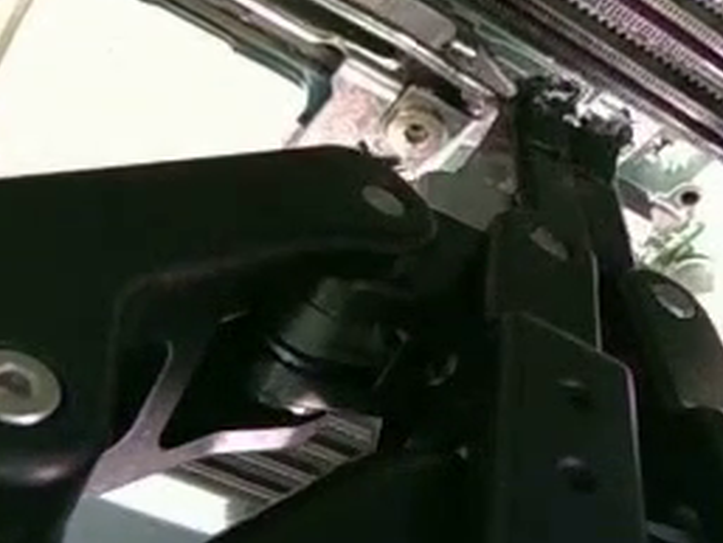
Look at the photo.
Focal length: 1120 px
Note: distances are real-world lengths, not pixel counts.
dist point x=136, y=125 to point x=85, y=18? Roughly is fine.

2 centimeters.

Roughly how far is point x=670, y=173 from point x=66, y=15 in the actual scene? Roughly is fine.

9 centimeters.

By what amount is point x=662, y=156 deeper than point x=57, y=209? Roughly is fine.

7 centimeters.

